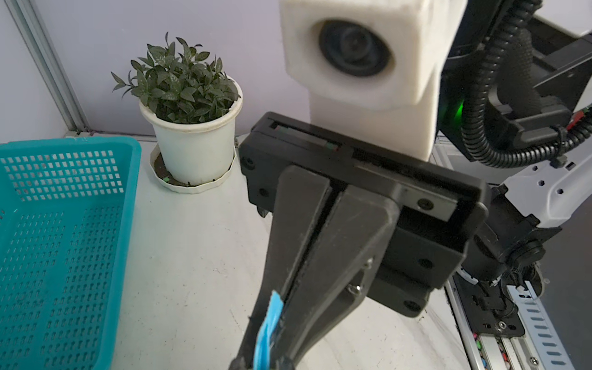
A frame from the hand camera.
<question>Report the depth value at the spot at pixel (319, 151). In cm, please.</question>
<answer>about 14.2 cm</answer>
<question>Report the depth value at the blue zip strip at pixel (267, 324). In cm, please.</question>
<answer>about 9.9 cm</answer>
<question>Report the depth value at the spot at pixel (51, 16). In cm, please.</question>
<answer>about 52.0 cm</answer>
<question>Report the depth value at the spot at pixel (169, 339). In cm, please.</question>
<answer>about 39.3 cm</answer>
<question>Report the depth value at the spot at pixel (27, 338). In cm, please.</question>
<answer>about 36.2 cm</answer>
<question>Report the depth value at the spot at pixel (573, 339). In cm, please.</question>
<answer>about 47.3 cm</answer>
